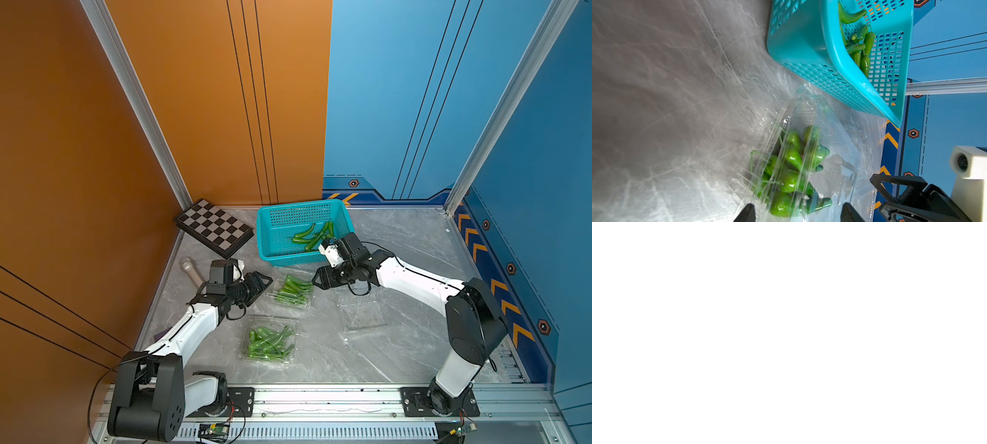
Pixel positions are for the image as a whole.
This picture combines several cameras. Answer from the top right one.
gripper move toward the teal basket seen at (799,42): 0.00 m to the left, 0.09 m up, 0.07 m forward
